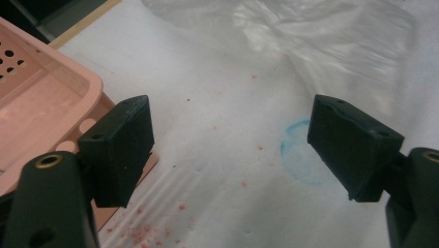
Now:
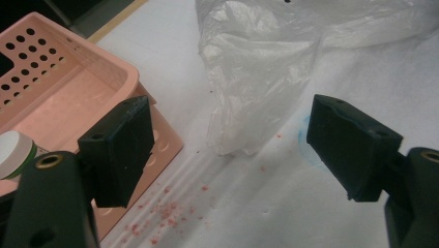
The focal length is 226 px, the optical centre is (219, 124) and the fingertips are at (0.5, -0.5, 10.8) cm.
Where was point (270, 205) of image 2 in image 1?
[253, 224]
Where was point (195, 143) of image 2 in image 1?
[171, 156]
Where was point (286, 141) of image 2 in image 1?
[268, 153]
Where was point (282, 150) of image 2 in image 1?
[264, 163]
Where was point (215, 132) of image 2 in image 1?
[193, 145]
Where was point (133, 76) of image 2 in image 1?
[95, 87]
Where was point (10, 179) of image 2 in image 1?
out of view
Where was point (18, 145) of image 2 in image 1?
out of view
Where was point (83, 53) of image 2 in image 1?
[44, 57]
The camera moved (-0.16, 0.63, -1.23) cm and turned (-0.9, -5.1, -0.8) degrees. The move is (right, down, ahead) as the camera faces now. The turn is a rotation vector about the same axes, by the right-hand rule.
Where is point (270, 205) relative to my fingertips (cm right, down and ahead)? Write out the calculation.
Match in image 1: (253, 224)
Lens distortion: small
Corrected for the turn = (253, 224) rotated by (0.9, 5.1, 0.8) degrees = (272, 222)
Shift in y = 222 - 205 = 17 px
Pixels from centre = 222 - 124 = 98 px
Depth = (focal length * move down - pixels from centre * move ahead) / shift = (226 * 0.63 - 98 * (-1.23)) / 17 = (142.38 - (-120.54)) / 17 = 262.92 / 17 = 15.5 cm
Right of the camera = (x - centre x) * depth / focal length = (270 - 219) * 15.5 / 226 = 3.5 cm
Down from the camera = (y - centre y) * depth / focal length = (205 - 124) * 15.5 / 226 = 5.6 cm
Offset = (right, down, depth) - fingertips = (3.5, 5.6, 15.5) - (0.5, -0.5, 10.8) = (3.0, 6.1, 4.7) cm
Between the fingers? no
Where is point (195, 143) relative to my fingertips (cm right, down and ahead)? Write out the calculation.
Match in image 1: (171, 156)
Lens distortion: small
Corrected for the turn = (171, 156) rotated by (0.9, 5.1, 0.8) degrees = (191, 151)
Shift in y = 151 - 143 = 8 px, too small to triangulate
Depth ~ 19.5 cm
Right of the camera = (x - centre x) * depth / focal length = (195 - 219) * 19.5 / 226 = -2.1 cm
Down from the camera = (y - centre y) * depth / focal length = (143 - 124) * 19.5 / 226 = 1.6 cm
Offset = (right, down, depth) - fingertips = (-2.1, 1.6, 19.5) - (0.5, -0.5, 10.8) = (-2.6, 2.1, 8.7) cm
Between the fingers? no
